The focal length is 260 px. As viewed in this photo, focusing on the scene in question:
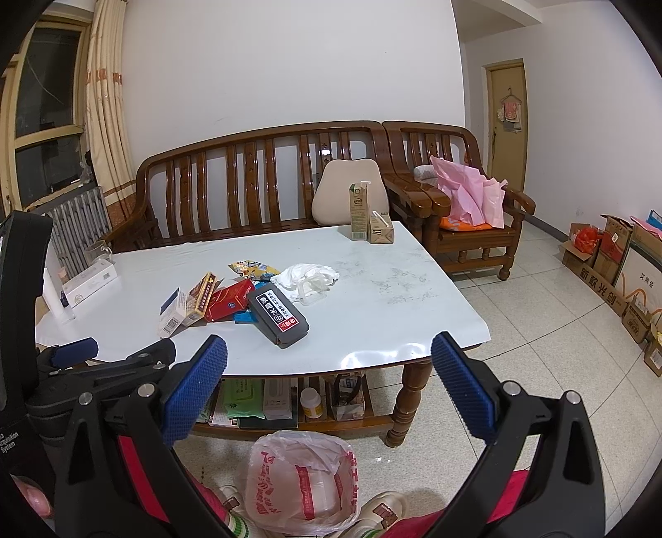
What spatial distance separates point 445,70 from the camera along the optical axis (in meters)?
1.252

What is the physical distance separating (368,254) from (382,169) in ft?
3.213

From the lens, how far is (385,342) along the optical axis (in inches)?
12.91

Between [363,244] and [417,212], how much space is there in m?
0.478

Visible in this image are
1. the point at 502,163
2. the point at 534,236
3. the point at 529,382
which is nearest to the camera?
the point at 529,382

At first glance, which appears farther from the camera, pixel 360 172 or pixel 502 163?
pixel 502 163

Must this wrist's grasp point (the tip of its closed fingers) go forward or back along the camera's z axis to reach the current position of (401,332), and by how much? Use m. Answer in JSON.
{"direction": "forward", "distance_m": 0.212}

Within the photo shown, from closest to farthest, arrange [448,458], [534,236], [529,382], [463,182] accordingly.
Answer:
[448,458] < [529,382] < [463,182] < [534,236]

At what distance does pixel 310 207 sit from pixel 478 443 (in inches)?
54.51

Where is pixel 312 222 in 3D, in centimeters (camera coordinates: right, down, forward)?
(-11.0, -24.8, 143.7)

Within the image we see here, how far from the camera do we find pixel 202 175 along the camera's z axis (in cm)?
141.2

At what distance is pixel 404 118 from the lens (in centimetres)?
142.6

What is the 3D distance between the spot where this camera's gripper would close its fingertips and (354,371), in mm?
211

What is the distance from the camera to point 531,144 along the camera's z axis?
6.212ft

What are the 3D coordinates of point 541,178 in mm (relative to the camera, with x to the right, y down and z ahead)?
(2218, -922, 1881)

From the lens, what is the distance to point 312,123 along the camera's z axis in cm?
138.4

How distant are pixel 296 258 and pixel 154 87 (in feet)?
5.647

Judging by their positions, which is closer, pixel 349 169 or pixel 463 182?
pixel 463 182

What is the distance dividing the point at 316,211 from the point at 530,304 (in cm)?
129.9

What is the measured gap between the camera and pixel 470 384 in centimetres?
7.2

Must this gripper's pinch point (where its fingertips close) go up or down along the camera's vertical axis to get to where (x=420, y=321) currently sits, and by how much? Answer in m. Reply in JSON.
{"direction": "down", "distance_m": 0.046}

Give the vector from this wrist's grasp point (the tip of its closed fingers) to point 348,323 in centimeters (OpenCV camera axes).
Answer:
(2.3, 4.8, 23.8)

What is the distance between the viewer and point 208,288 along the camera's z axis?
0.386 meters

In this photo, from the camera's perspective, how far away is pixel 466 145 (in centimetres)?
140.2

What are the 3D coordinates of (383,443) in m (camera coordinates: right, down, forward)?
(0.156, 0.531, 0.615)

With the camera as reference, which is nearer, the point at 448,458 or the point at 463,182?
the point at 448,458

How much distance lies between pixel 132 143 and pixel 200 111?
58.8 cm
